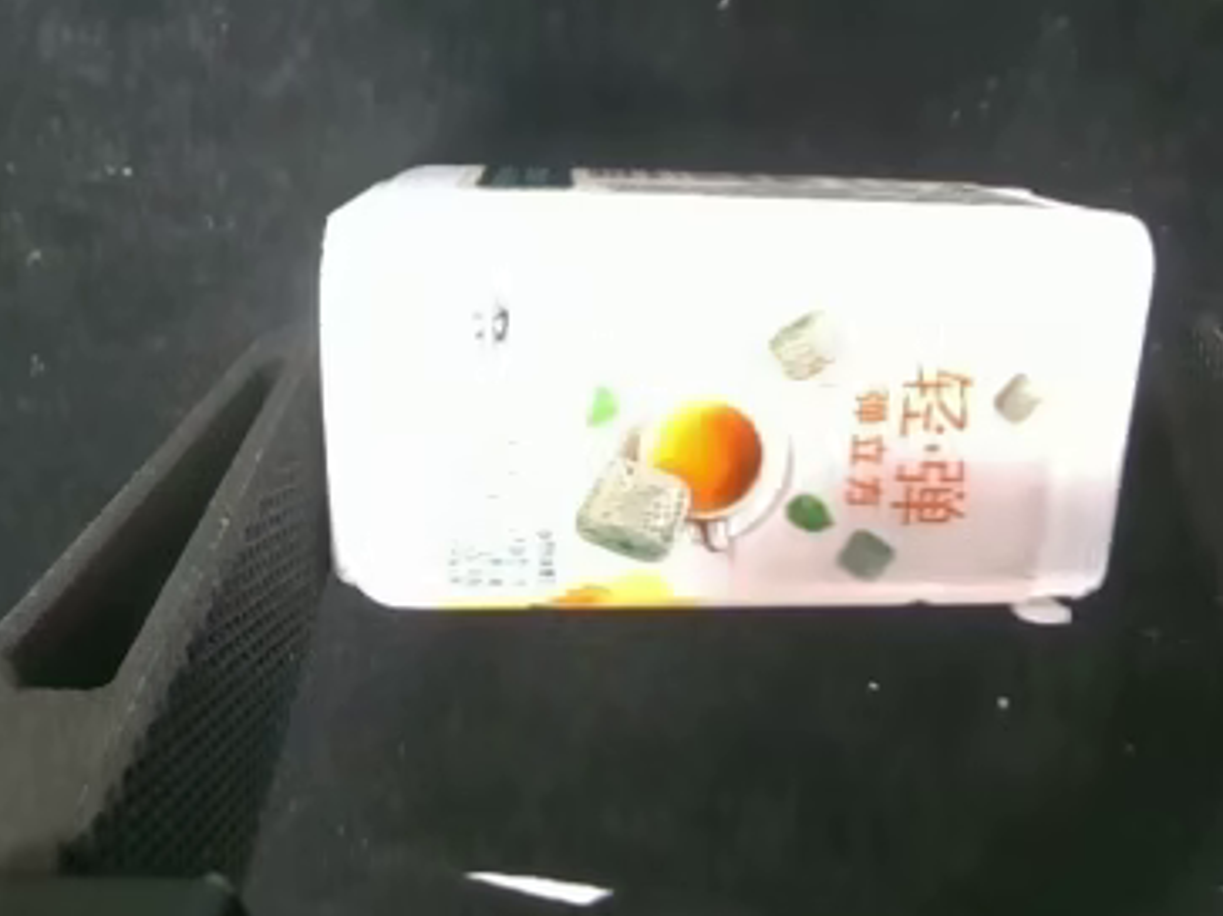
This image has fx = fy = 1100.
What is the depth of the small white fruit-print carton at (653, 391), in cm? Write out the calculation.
Actual size ≈ 7.8 cm
Edges: (325, 384), (1134, 402)
Size in the image = sqrt((1134 - 325)^2 + (402 - 384)^2) = 809 px
Distance = focal length * actual size / size in the image = 1100 * 7.8 / 809 = 10.6 cm
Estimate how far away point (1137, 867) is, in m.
0.177
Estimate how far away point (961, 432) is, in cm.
10.7
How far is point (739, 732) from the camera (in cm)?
16.2
